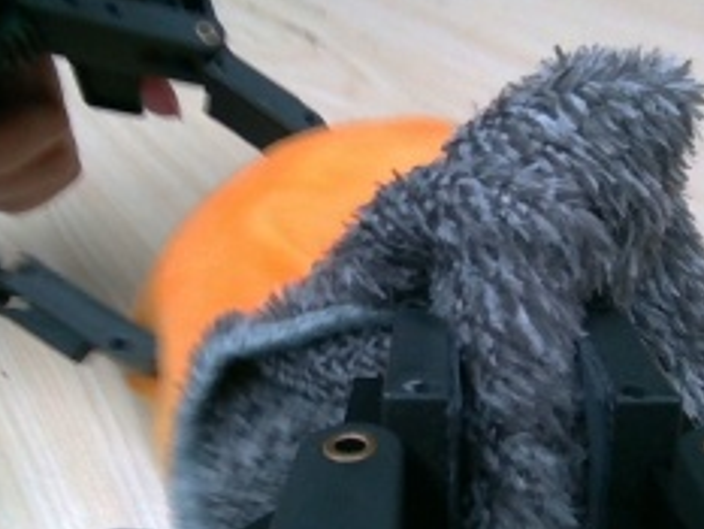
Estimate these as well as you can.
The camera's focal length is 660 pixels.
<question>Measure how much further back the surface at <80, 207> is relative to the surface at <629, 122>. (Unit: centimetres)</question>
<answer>25.0cm</answer>
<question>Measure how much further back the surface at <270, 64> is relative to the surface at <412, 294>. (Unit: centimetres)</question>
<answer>29.9cm</answer>
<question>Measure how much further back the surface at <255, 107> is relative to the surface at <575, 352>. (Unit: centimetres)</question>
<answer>10.4cm</answer>
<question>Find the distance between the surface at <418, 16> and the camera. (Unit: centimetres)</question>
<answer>39.3cm</answer>
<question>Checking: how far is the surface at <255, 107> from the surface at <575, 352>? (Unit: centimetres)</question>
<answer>12.9cm</answer>
